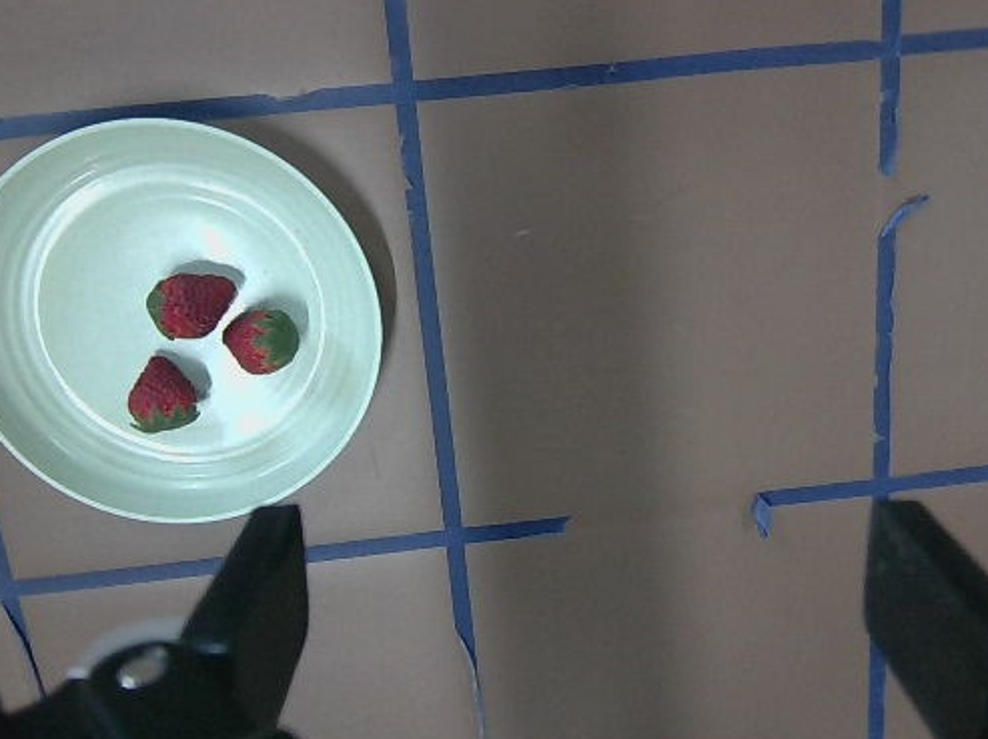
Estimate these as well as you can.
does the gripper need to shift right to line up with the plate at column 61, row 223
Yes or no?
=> No
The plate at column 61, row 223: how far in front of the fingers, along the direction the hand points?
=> 28.3cm
